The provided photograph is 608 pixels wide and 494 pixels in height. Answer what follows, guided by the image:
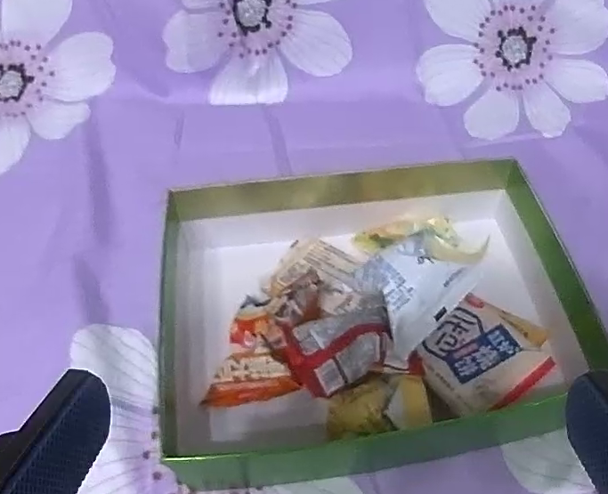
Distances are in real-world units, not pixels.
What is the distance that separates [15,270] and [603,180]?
538 mm

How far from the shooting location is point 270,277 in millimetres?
411

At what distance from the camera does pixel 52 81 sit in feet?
1.817

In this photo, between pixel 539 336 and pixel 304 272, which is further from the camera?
pixel 304 272

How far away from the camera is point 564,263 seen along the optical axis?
34.1 cm

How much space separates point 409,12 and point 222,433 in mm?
456

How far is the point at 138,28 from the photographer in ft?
1.774

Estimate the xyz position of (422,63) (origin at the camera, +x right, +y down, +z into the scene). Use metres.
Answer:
(0.129, -0.201, 0.568)

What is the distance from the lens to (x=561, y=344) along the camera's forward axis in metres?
0.356

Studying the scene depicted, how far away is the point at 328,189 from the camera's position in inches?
15.80

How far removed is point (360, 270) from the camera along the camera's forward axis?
1.267 ft

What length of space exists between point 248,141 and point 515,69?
310 millimetres

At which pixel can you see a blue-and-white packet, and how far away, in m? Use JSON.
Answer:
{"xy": [477, 354], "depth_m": 0.322}

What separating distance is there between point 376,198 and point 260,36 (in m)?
0.253

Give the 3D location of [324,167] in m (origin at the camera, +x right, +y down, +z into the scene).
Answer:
(0.019, -0.072, 0.499)

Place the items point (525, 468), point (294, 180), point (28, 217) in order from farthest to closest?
point (28, 217) > point (294, 180) > point (525, 468)

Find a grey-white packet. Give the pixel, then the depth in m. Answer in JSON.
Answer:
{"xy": [424, 287], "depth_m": 0.321}

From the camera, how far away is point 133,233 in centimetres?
44.5

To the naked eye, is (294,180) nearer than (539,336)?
No
